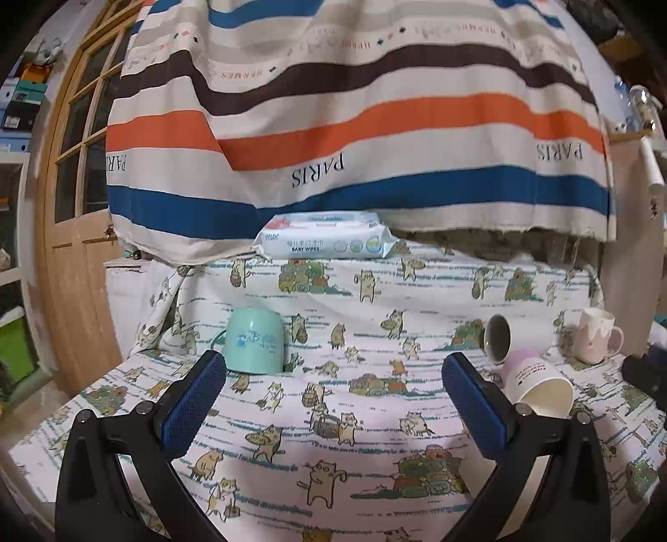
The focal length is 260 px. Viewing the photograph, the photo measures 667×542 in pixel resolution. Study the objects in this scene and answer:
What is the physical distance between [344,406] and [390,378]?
0.313ft

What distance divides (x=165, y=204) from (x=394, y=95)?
1.427 feet

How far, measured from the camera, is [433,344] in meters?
0.417

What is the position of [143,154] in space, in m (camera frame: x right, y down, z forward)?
(-0.328, -0.215, 0.315)

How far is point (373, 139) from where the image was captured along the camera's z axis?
1.313ft

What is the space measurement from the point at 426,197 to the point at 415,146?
0.308ft

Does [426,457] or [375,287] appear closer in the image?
[426,457]

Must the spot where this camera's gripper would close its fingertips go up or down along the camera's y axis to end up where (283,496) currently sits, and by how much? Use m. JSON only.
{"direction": "down", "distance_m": 0.143}

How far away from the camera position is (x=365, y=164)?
421 millimetres

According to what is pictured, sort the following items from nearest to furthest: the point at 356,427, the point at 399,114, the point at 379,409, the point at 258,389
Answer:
the point at 356,427, the point at 379,409, the point at 258,389, the point at 399,114

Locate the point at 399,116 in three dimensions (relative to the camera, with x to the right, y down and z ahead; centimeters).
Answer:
(11.6, -28.4, 37.4)

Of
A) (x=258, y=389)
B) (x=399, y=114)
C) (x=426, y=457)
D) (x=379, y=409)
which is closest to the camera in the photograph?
(x=426, y=457)

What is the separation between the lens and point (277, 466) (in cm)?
18.4

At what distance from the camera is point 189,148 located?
1.048 feet

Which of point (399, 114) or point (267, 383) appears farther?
point (399, 114)

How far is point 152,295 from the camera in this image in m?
0.378

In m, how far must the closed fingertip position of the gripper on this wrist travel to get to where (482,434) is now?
0.086

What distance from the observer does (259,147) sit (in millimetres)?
384

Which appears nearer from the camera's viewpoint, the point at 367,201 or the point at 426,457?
the point at 426,457

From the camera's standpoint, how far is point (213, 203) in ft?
1.211

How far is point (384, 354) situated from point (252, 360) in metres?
0.211

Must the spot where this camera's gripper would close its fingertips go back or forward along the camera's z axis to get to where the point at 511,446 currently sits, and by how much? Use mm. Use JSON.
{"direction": "back", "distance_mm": 82}

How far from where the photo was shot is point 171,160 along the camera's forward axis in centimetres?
32.1

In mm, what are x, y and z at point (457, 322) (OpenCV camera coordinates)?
(220, 78, 409)

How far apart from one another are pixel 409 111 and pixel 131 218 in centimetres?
53.9

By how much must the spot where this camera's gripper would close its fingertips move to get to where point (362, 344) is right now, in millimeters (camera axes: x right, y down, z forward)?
(50, 75, 287)

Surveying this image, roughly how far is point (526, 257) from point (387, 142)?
0.403m
